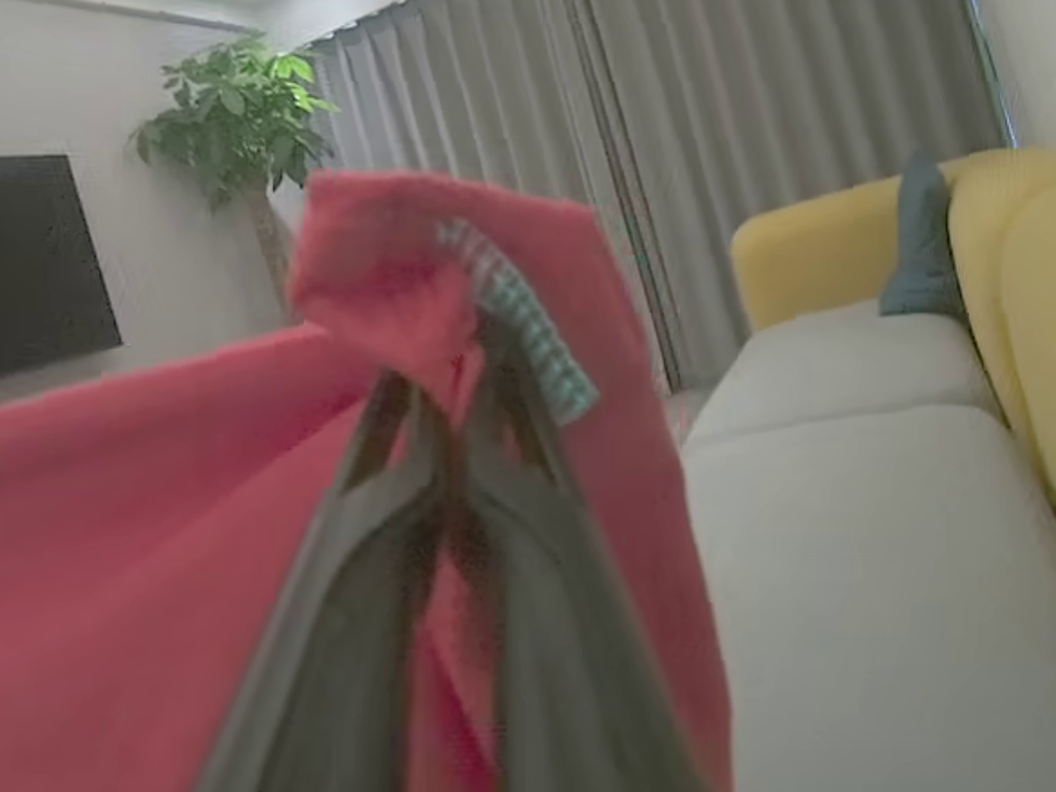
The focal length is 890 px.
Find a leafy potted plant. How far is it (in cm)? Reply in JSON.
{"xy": [235, 132], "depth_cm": 365.8}
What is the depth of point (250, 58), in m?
3.727
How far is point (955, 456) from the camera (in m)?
1.262
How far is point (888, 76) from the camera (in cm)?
337.6
